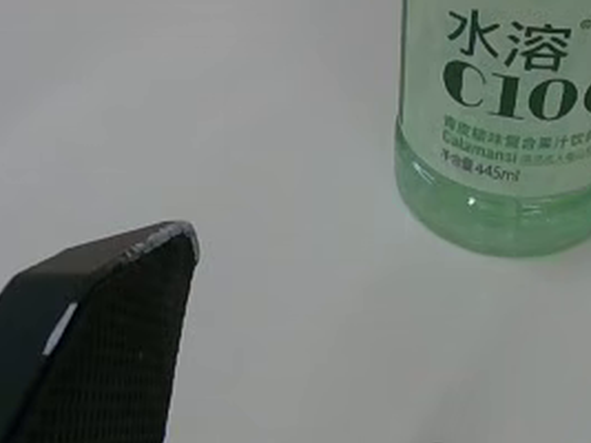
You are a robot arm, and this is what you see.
In the actual world, pixel (x=333, y=231) is how far from pixel (x=180, y=302)?
Answer: 13.0 centimetres
In the actual world, pixel (x=408, y=167) is how far from pixel (x=589, y=58)?
Answer: 5.8 centimetres
In the actual world, pixel (x=399, y=306) is how far from pixel (x=563, y=410)?
Answer: 4.6 centimetres
Pick the farther one: pixel (x=180, y=302) or pixel (x=589, y=58).
Answer: pixel (x=589, y=58)
What distance is pixel (x=399, y=306) from the camera at?
Answer: 21.2 centimetres
Give the depth of pixel (x=191, y=193) relative to the camera.
Answer: 24.0 centimetres
Depth estimate for pixel (x=408, y=167), please.
Answer: 22.0 centimetres
